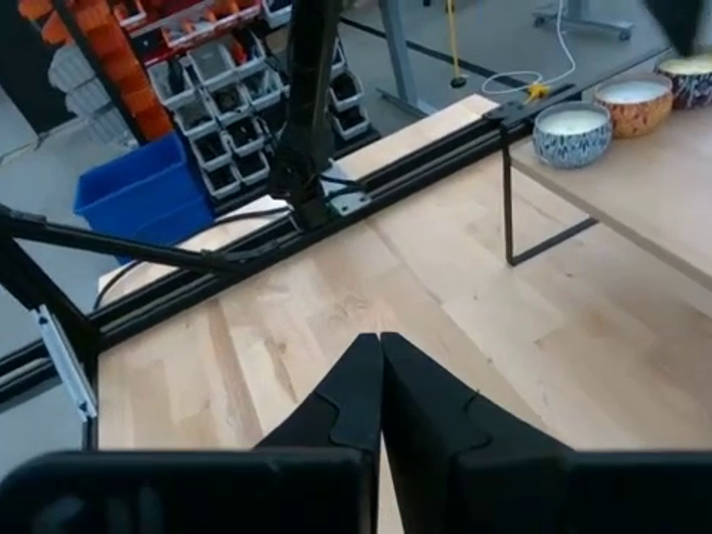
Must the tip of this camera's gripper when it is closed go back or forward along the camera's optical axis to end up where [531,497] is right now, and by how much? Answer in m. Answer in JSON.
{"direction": "back", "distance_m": 0.070}

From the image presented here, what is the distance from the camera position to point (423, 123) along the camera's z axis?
850 millimetres

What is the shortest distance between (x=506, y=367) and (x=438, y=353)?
6.9 centimetres

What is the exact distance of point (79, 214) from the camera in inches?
80.01

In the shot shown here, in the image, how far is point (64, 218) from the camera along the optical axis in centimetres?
275.8

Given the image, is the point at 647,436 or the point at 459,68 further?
the point at 459,68

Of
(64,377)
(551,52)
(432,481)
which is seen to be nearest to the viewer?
(432,481)

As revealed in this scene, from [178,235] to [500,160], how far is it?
185.8 cm

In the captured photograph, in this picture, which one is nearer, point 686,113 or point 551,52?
point 686,113

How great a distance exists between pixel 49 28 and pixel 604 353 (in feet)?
8.761

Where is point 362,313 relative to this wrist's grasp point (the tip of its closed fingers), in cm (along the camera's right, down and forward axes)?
(0.2, 3.6, 46.2)

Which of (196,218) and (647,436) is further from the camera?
(196,218)

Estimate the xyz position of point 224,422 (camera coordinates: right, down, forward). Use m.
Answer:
(-0.142, 0.167, 0.509)

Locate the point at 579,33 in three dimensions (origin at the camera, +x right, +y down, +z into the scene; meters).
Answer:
(1.308, -1.376, 2.887)

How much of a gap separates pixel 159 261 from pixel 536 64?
2.739 m

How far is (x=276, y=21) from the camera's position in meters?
2.021

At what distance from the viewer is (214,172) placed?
89.66 inches

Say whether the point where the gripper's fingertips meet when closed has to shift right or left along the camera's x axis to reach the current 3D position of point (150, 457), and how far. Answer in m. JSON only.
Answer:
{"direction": "left", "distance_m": 0.020}

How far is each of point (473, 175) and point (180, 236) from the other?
72.49 inches

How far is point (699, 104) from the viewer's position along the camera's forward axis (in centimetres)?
43.8

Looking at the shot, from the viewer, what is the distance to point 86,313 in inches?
26.10

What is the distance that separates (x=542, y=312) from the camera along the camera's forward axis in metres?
0.509

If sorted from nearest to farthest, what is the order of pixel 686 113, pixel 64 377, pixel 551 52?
1. pixel 686 113
2. pixel 64 377
3. pixel 551 52

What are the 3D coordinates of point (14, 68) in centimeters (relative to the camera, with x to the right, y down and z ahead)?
(-286.6, -166.1, 383.2)

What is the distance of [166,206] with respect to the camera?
2.169 m

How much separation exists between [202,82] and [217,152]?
331mm

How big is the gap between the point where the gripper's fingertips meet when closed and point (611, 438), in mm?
376
